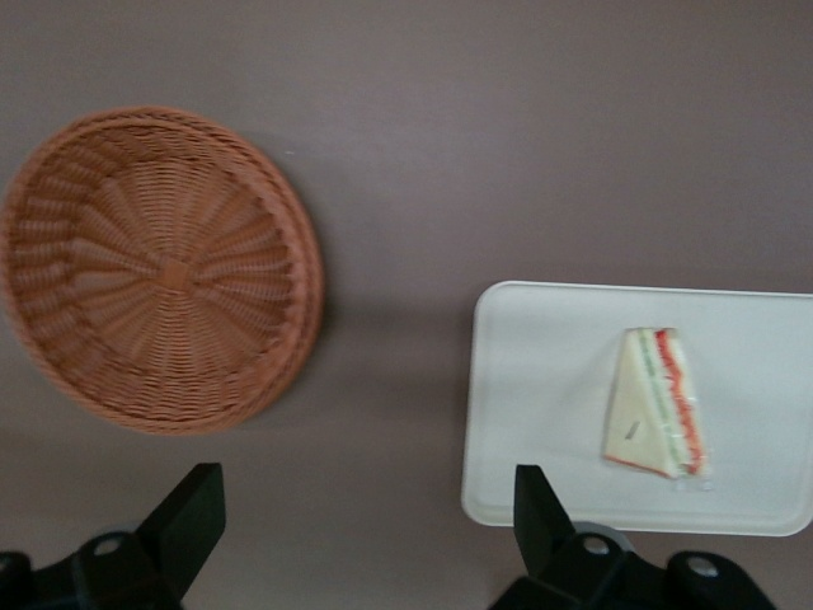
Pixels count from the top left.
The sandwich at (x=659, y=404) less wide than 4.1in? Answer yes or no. Yes.
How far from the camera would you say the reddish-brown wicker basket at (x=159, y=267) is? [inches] 18.7
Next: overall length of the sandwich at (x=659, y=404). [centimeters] 15.2
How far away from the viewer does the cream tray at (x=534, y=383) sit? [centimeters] 50.3
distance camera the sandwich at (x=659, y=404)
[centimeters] 50.4
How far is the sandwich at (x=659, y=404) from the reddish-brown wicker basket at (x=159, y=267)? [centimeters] 51.9
